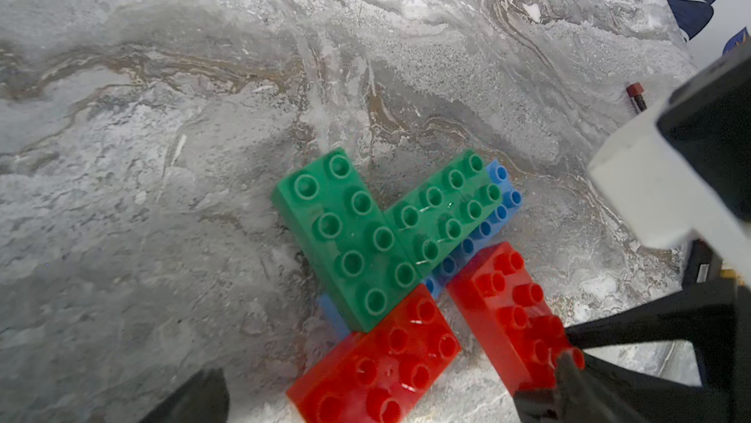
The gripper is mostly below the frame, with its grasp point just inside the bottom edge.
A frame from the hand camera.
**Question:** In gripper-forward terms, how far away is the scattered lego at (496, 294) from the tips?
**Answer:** Approx. 0.061 m

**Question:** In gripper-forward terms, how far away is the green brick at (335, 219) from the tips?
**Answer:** Approx. 0.054 m

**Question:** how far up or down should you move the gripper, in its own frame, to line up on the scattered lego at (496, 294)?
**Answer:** 0.024 m down

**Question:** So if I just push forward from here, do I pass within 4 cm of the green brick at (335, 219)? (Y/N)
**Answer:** Y

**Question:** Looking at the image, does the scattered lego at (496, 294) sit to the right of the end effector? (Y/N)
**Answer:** Y

